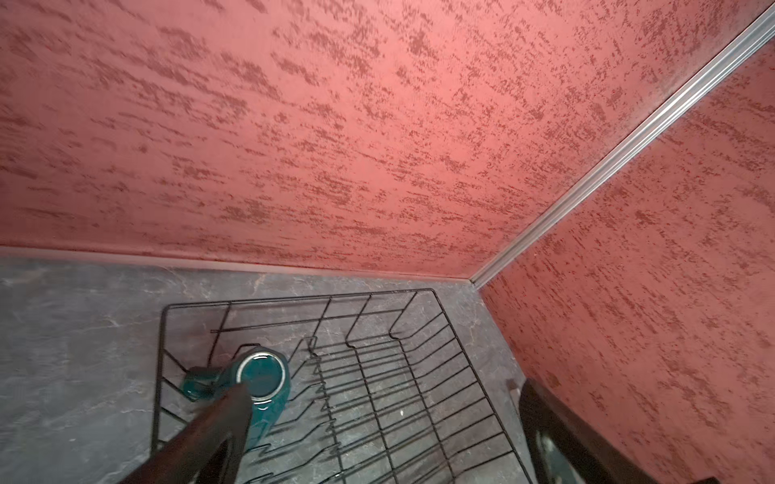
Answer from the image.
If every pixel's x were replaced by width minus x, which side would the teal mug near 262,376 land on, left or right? Right
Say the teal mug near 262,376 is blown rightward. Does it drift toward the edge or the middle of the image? The middle
